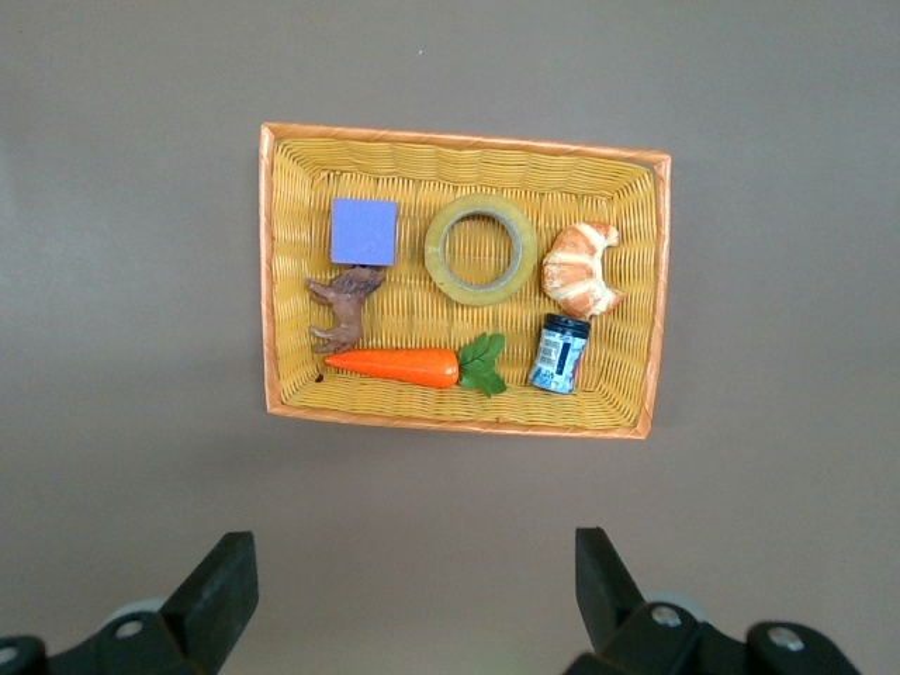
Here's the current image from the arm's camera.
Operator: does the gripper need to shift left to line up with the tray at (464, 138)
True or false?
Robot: False.
